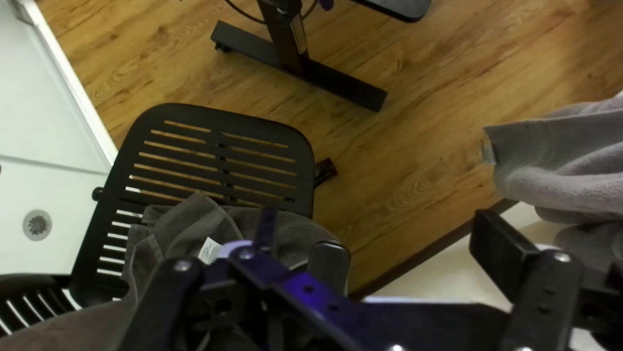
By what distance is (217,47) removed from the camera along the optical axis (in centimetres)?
129.1

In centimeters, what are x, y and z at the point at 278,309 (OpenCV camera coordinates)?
(-0.9, 3.5, 9.3)

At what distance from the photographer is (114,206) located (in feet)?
2.552

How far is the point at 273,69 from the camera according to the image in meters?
1.280

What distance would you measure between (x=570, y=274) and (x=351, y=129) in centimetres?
115.3

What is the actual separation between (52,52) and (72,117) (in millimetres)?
301

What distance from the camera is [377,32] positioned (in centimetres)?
124.8

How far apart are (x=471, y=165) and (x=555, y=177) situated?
72.6cm

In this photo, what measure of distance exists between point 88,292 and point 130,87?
33.60 inches

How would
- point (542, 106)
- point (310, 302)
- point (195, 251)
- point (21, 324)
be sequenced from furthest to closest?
point (542, 106) > point (195, 251) > point (21, 324) > point (310, 302)

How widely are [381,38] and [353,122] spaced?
0.307 metres

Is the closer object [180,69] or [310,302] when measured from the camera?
[310,302]

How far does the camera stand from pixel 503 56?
1204 millimetres

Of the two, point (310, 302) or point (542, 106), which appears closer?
point (310, 302)

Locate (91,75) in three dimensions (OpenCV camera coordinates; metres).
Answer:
(-0.832, -0.385, 1.352)

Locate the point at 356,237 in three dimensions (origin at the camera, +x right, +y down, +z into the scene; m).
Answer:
(0.153, 0.203, 1.211)

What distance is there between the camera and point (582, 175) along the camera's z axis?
1.454ft

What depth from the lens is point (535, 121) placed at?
609 millimetres

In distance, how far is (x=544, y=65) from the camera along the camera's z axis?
1.190m

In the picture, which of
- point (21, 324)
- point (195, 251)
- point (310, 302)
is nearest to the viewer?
point (310, 302)

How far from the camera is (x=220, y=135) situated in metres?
0.738

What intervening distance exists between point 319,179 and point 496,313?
3.659 ft

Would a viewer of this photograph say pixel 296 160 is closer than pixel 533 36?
Yes
